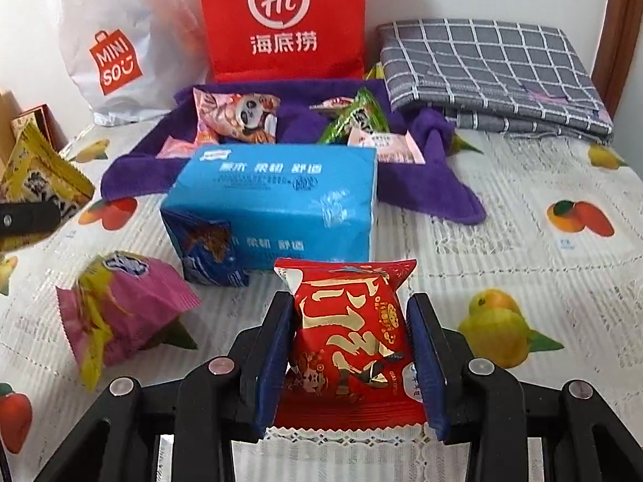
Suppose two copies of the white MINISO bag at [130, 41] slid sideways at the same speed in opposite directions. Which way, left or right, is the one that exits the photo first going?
Left.
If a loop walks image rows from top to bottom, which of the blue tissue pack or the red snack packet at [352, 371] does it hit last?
The red snack packet.
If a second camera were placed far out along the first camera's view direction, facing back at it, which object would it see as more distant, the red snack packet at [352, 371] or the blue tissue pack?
The red snack packet.
